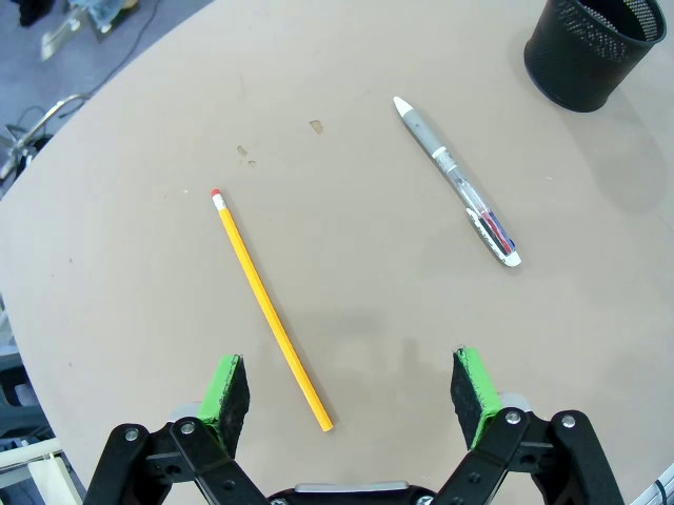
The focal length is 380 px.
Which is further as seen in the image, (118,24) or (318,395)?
(118,24)

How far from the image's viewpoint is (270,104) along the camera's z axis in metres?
0.274

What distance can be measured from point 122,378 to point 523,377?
304 millimetres

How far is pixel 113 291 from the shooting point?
0.909 ft

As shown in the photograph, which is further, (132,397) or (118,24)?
(118,24)

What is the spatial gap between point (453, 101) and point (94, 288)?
32.6 centimetres

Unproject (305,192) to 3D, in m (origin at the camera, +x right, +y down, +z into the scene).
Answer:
(-0.021, -0.046, 0.262)

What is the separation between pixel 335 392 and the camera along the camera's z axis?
0.798 ft

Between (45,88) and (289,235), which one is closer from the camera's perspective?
(289,235)

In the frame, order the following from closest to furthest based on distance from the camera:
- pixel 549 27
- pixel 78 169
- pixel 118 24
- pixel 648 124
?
pixel 549 27 < pixel 648 124 < pixel 78 169 < pixel 118 24

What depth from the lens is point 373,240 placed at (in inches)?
9.89

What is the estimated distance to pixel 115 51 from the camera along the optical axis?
1321mm

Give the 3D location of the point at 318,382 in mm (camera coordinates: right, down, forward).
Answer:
(-12, 83, 246)

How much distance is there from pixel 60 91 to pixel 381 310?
192.4cm

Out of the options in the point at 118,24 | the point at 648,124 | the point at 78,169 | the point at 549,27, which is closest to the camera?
the point at 549,27

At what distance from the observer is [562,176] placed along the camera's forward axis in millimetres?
236

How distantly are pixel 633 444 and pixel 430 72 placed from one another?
1.085ft

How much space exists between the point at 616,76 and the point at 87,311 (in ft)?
1.466

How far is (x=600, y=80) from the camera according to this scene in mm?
195

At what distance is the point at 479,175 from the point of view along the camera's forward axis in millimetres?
245

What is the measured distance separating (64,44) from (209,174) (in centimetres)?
204.7

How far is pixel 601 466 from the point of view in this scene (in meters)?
0.066

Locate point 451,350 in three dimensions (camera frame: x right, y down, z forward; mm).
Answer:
(74, 60, 235)
